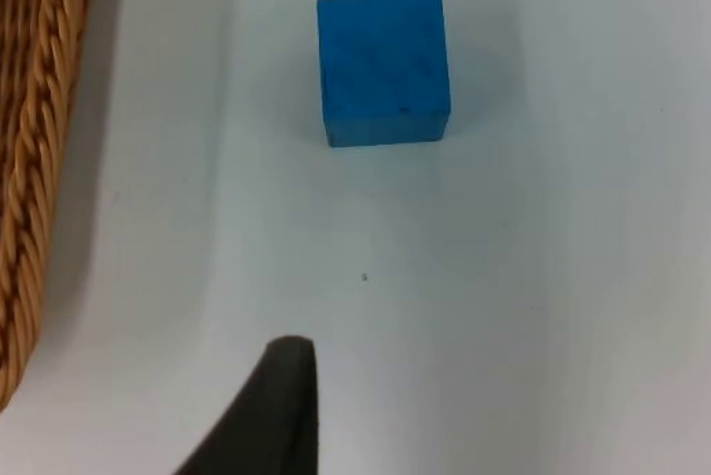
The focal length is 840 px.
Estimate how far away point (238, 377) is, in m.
0.345
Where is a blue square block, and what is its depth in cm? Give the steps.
Position in the image: (380, 41)
Edge pixels: (320, 73), (448, 65)
Size in the image = √((448 − 320)² + (73 − 65)²) = 128 px
Physical size ≈ 4.9 cm
Distance from the camera = focal length × physical size ÷ size in the image = 840 × 4.9 ÷ 128 = 32.2 cm
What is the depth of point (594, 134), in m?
0.364
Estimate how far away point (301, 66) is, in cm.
37.5
